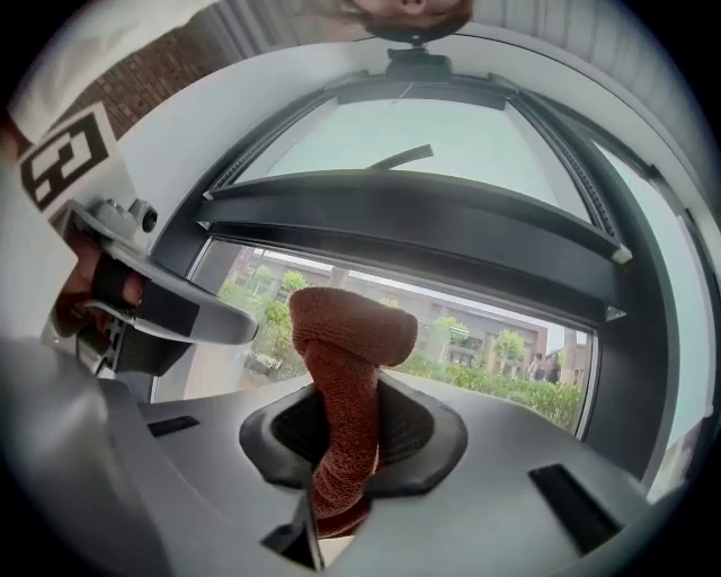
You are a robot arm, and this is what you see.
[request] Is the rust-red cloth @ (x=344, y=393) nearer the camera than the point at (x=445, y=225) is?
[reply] yes
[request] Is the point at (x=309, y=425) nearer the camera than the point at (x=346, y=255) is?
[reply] yes
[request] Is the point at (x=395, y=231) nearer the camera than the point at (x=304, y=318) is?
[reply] no
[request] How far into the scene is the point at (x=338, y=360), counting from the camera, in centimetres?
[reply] Roughly 7.8 cm from the viewpoint.
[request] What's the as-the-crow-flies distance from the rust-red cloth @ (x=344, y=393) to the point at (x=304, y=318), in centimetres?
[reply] Estimated: 4.2 cm.
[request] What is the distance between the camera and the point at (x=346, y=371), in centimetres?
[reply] About 7.6 cm.
